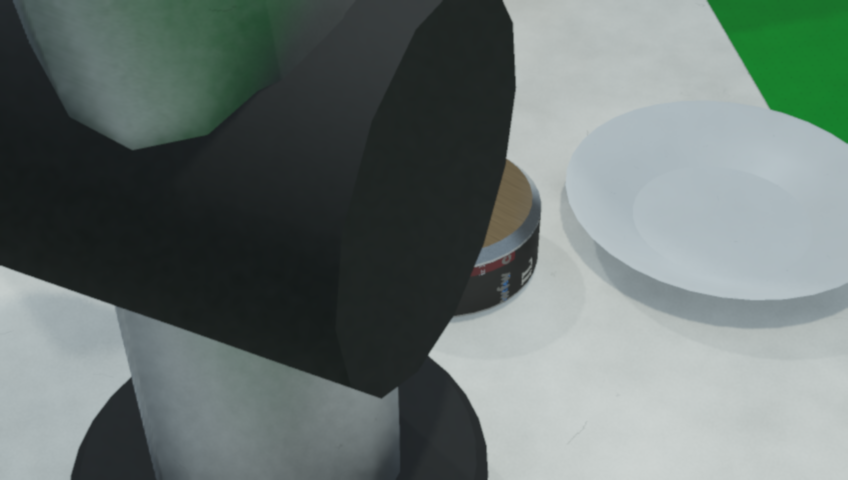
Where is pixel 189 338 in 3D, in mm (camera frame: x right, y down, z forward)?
(-60, 25, 298)

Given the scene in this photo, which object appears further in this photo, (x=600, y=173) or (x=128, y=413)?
(x=600, y=173)

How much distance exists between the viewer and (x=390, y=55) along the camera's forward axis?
9.58 inches

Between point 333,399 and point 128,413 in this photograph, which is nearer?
point 333,399

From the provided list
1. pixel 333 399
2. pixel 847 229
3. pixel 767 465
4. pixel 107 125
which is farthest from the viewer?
pixel 847 229

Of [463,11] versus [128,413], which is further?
[128,413]

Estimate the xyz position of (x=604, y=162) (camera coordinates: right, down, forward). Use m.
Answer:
(0.083, -0.036, 0.542)

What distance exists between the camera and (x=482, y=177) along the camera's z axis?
0.316m

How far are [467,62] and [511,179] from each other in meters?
0.221

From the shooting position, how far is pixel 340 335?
0.253 m

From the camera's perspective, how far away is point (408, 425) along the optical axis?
39.5cm

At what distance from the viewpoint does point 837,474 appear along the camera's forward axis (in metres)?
0.422

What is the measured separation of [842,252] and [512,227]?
0.143 m

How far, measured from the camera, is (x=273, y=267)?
250mm

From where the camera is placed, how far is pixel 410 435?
391mm

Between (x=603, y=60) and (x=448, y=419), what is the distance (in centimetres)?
30.2

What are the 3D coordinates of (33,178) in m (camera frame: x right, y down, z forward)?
(-0.089, -0.014, 0.269)

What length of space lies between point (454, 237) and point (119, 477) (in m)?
0.149

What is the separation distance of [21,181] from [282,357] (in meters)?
0.073

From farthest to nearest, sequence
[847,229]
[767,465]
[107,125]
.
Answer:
[847,229] > [767,465] > [107,125]

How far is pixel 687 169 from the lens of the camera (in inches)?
21.85

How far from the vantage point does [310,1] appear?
24.0cm

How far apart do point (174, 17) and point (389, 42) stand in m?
0.045
